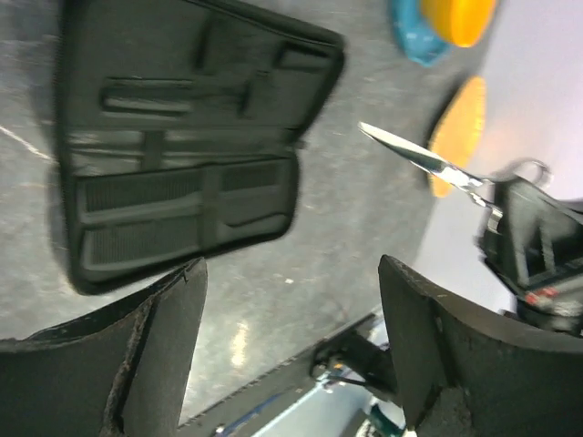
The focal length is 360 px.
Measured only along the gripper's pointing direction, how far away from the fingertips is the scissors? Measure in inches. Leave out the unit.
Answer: 3.1
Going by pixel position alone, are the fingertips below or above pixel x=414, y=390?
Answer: above
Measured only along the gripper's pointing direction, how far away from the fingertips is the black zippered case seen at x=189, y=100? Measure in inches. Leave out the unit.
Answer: 5.4
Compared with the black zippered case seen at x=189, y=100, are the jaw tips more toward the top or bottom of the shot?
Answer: bottom
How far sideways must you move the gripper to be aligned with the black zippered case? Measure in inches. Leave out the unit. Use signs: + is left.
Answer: 2.8
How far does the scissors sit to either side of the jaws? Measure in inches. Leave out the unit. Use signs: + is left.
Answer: -3.0
